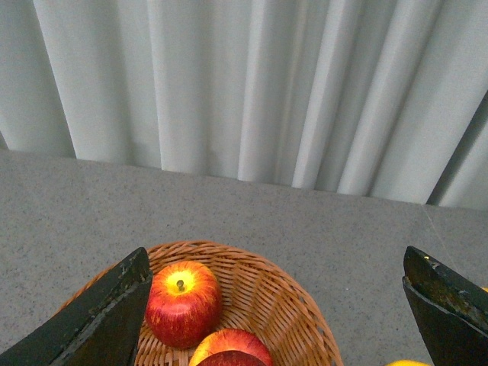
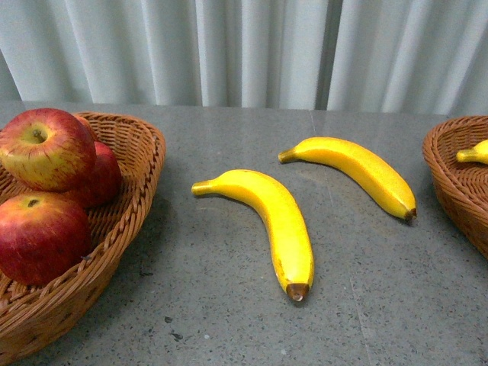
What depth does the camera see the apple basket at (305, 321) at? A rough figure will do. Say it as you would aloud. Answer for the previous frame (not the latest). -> Twenty-seven centimetres.
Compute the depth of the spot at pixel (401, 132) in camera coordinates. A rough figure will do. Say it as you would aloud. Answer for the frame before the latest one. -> Fifty centimetres.
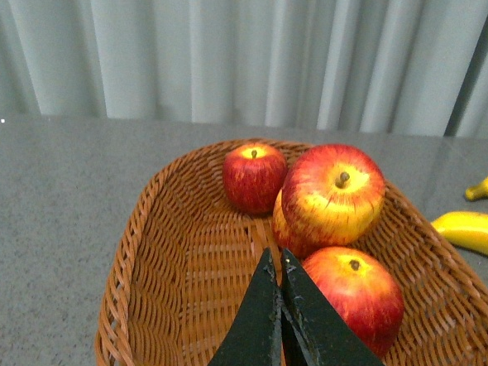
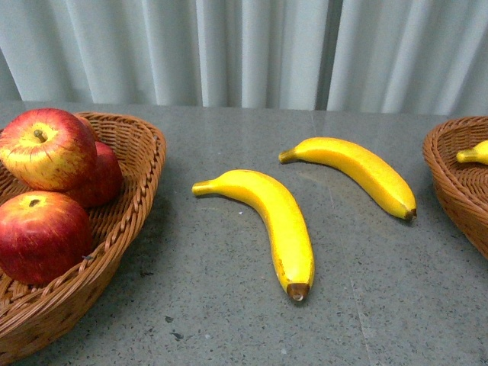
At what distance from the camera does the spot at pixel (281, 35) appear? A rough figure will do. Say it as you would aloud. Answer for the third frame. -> Fifty-five centimetres.
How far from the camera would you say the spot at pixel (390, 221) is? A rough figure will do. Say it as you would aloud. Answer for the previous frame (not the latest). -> Thirty centimetres.
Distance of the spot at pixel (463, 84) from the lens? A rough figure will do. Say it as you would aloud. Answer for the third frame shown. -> Fifty-nine centimetres.
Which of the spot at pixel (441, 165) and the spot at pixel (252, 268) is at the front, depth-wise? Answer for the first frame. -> The spot at pixel (252, 268).
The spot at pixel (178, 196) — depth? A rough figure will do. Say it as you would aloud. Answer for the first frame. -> Fifty centimetres.
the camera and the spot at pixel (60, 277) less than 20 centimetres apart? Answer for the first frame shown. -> No.
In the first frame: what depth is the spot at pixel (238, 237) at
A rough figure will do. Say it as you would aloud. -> Forty-four centimetres.
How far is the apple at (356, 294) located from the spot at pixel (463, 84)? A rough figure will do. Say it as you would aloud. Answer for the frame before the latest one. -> Fifty-seven centimetres.
